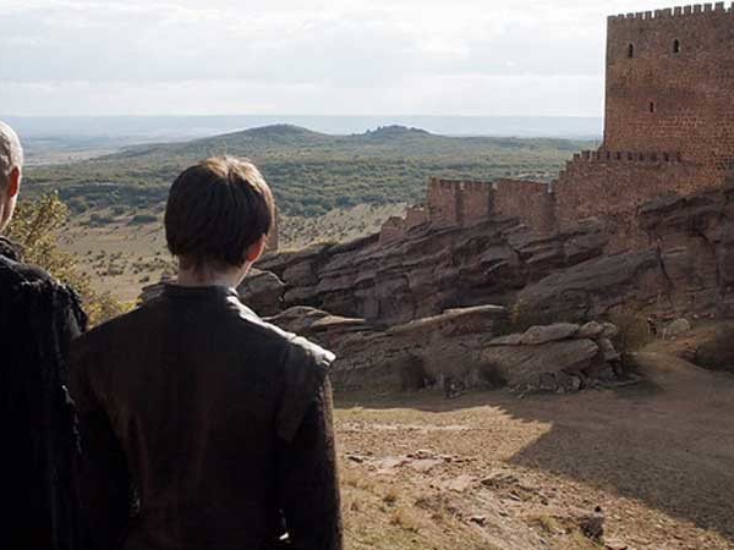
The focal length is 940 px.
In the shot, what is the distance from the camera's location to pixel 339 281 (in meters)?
28.2

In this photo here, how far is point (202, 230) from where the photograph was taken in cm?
309

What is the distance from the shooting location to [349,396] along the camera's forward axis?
22.7 metres

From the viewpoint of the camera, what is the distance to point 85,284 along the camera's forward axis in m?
21.0

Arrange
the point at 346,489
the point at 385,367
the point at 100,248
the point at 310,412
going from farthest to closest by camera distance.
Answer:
the point at 100,248
the point at 385,367
the point at 346,489
the point at 310,412

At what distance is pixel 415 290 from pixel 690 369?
29.1ft

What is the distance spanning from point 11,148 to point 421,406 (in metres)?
16.4

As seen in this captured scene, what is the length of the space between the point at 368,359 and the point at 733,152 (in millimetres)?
10127

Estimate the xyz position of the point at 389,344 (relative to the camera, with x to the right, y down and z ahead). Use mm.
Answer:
(576, 1761, 24052)

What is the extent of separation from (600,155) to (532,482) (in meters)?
13.5

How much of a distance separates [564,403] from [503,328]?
4.75 m

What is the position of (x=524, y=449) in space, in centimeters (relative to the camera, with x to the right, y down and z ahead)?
(244, 270, 1464)

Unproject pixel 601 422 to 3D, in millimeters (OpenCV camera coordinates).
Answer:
(4045, 2546, 16329)

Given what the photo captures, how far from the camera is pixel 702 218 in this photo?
22328mm

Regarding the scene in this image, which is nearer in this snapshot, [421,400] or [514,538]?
[514,538]

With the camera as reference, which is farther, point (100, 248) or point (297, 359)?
point (100, 248)

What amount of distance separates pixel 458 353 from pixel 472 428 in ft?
19.0

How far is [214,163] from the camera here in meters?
3.15

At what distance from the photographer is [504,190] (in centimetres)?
2592

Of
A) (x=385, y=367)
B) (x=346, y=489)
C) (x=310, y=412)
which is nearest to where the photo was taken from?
(x=310, y=412)

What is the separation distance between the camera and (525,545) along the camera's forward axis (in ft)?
32.9

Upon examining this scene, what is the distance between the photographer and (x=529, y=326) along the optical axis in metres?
21.9

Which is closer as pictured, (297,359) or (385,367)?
(297,359)
